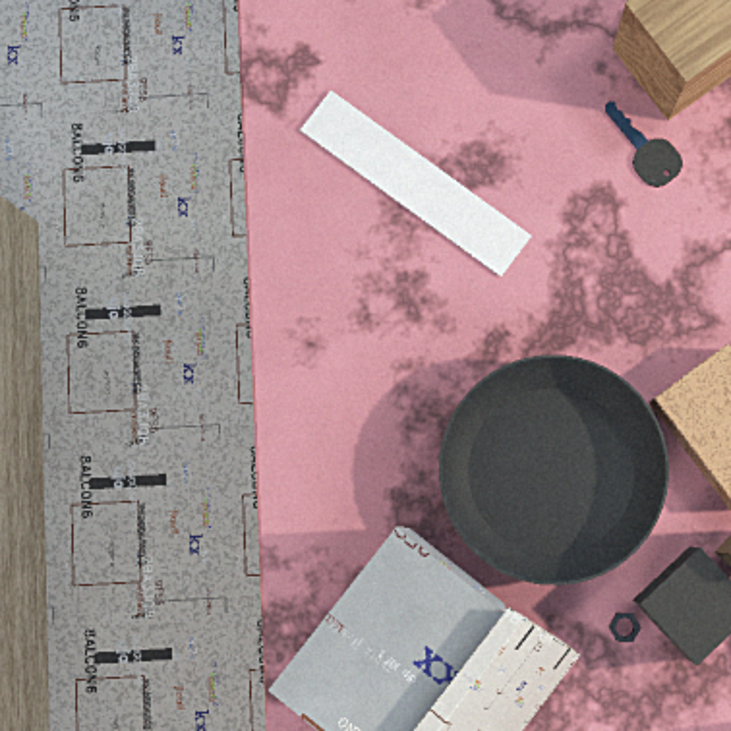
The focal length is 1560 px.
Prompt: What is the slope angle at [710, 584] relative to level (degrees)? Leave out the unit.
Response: 0

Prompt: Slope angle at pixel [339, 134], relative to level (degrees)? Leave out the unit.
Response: 0

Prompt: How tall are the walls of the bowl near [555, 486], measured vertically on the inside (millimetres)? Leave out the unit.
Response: 30

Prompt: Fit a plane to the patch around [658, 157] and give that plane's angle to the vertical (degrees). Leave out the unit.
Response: 90

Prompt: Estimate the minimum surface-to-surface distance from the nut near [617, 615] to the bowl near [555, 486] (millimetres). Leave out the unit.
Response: 30

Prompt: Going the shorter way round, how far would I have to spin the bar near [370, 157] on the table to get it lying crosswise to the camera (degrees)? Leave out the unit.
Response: 37

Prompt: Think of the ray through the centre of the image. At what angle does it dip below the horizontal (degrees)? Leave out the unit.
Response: 83

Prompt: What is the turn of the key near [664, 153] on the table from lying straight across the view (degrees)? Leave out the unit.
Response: 52

